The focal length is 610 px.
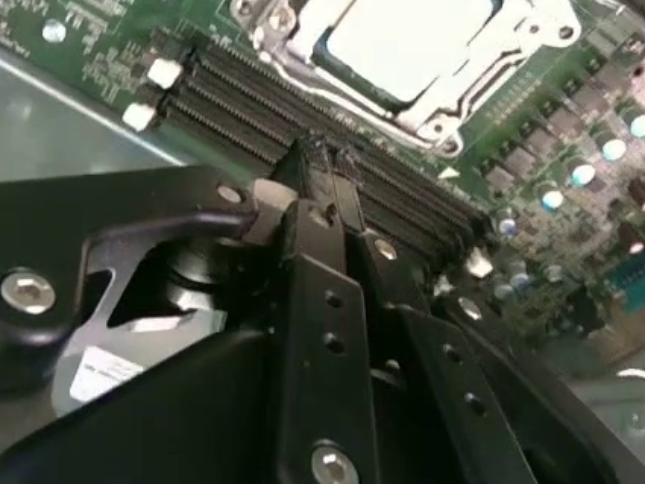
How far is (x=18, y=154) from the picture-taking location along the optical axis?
185 millimetres

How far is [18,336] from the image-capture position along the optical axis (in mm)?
63

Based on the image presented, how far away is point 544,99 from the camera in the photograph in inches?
8.73

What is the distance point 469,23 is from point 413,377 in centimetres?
14.3

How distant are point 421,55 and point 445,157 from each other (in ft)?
0.159

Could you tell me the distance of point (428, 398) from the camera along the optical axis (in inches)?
3.37

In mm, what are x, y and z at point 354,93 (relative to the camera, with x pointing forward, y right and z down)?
(217, 11, -54)

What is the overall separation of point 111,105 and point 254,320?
155mm

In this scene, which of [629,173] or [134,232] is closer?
[134,232]

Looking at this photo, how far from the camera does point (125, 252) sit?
90 millimetres

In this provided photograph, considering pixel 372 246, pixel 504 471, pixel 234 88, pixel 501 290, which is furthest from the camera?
pixel 501 290

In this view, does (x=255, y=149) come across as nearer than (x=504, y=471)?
No

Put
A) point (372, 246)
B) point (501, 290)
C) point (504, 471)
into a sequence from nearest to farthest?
1. point (504, 471)
2. point (372, 246)
3. point (501, 290)

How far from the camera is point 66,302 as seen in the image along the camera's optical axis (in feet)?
0.228

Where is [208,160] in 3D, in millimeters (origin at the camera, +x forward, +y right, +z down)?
(238, -46, -33)

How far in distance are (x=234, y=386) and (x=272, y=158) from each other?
0.552 ft

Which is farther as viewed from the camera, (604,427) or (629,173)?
(629,173)

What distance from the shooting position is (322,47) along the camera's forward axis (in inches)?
8.08

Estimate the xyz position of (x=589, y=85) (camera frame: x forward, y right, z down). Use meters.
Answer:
(0.213, 0.093, -0.055)

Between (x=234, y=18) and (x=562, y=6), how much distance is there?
0.109 metres

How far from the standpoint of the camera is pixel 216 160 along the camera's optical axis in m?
0.237

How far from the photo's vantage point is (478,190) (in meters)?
0.248

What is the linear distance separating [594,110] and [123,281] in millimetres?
191
